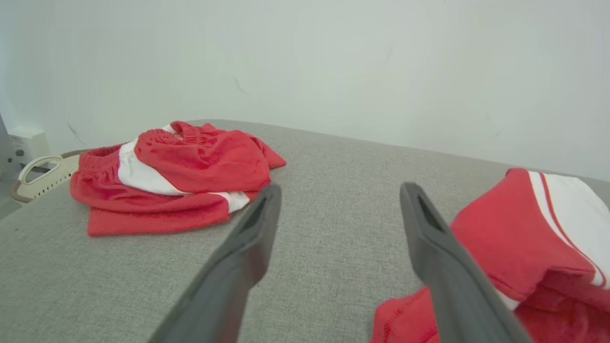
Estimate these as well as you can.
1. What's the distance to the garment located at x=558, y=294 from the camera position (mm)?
roughly 186 millimetres
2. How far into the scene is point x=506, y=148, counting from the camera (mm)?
roughly 590 millimetres
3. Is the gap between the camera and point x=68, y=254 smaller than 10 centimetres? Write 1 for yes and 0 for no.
0
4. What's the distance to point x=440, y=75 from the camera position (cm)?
roughly 55 centimetres
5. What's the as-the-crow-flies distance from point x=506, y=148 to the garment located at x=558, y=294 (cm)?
roughly 49 centimetres
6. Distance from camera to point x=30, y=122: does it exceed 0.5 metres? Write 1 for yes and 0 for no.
1
